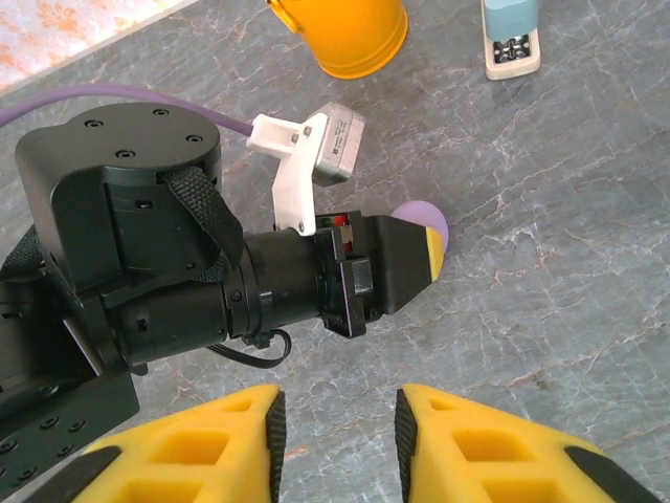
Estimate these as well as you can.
Measured from the camera, the yellow cup is 333 mm away.
Laterally, the yellow cup lies away from the gripper tips by 12 mm to the right.
